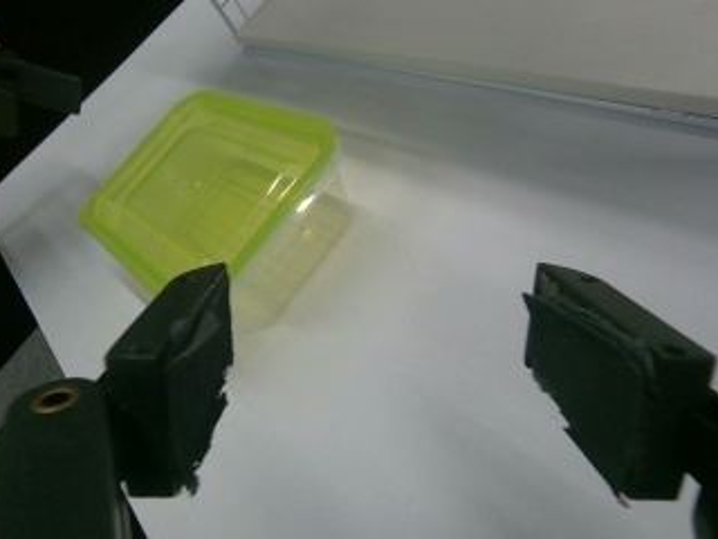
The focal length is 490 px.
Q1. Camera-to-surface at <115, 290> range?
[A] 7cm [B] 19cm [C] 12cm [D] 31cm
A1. D

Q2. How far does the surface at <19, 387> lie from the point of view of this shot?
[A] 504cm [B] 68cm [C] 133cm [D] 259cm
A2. C

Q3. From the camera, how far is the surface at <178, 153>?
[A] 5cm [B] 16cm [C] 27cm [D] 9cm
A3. C

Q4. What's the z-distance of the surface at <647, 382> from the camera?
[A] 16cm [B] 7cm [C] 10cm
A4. B

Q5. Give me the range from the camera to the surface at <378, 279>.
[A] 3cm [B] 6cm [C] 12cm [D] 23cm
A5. D

